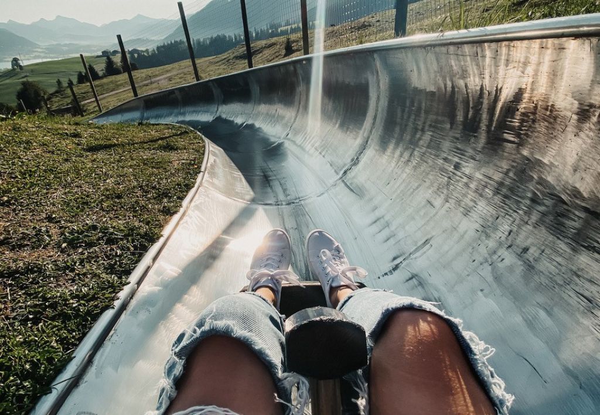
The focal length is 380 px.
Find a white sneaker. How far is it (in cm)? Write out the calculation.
Location: (272, 264)
Opposite edges: (275, 306), (278, 228)
Size in pixels = sqrt((278 - 275)**2 + (306 - 228)**2) = 78 px
Physical size ~ 21.1 cm
Depth = focal length * physical size / size in pixels = 380 * 21.1 / 78 = 102.8 cm
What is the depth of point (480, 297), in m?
0.76
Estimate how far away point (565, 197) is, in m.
0.68
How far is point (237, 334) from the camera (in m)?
0.64
